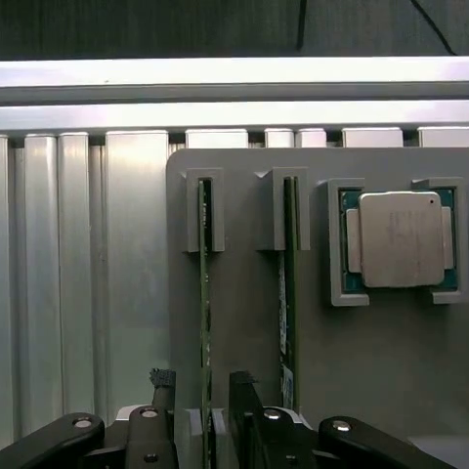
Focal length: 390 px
Planning a pinch grasp on the square silver processor: how wide is it in centimeters?
Answer: 4.4 cm.
